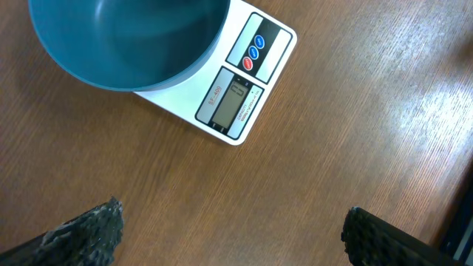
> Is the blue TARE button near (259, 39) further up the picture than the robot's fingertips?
Yes
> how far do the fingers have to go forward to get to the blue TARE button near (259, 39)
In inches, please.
Roughly 9 inches
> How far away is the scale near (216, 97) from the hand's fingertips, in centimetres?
Roughly 19 centimetres
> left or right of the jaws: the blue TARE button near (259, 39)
Right
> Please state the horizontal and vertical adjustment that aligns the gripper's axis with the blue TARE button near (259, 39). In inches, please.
Right 1 inch; up 2 inches
